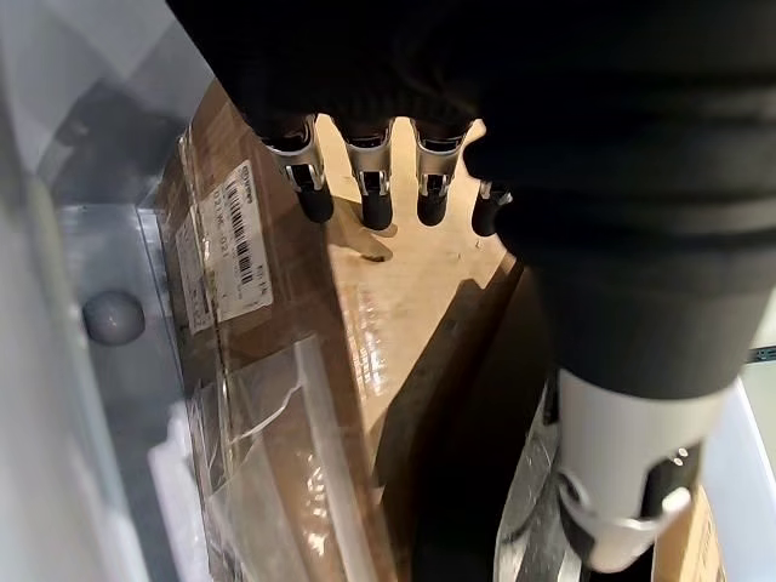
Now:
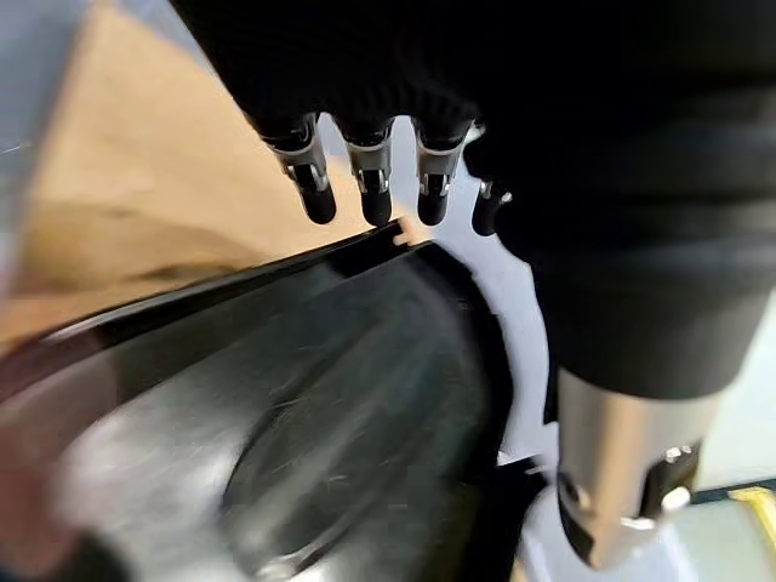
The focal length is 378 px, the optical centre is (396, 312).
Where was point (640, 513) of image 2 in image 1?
on the gripper
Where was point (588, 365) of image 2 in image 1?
on the gripper
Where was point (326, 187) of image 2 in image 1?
on the gripper
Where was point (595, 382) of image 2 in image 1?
on the gripper
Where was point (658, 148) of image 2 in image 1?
on the gripper
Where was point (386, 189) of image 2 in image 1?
on the gripper
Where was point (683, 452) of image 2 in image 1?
on the gripper
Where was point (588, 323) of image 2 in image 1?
on the gripper
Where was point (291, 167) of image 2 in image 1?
on the gripper
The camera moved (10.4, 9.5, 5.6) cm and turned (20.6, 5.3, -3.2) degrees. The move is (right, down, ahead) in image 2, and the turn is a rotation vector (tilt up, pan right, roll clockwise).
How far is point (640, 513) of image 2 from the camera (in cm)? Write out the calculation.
In image 1: it moves with the camera, so can't triangulate
Estimated depth ≈ 7.9 cm
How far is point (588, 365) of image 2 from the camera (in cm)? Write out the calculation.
In image 1: it moves with the camera, so can't triangulate
Estimated depth ≈ 6.6 cm
